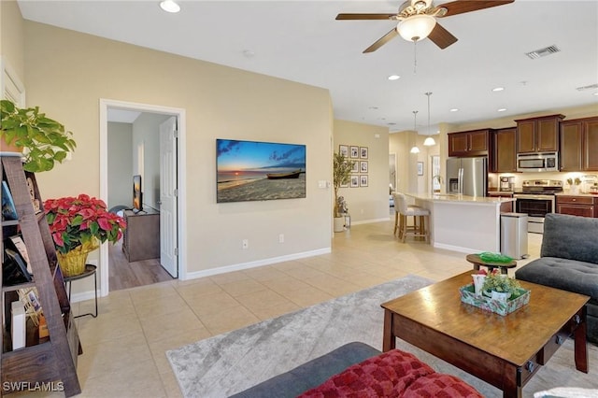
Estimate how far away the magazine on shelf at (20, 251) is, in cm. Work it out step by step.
Endpoints: (11, 236), (31, 274)
Physical span ≈ 24.7 cm
Span in pixels = sqrt((31 - 11)^2 + (274 - 236)^2) = 43 px
Focal length ≈ 310 px
Distance from the camera = focal length * physical span / span in pixels = 310 * 24.7 / 43 = 178.1 cm
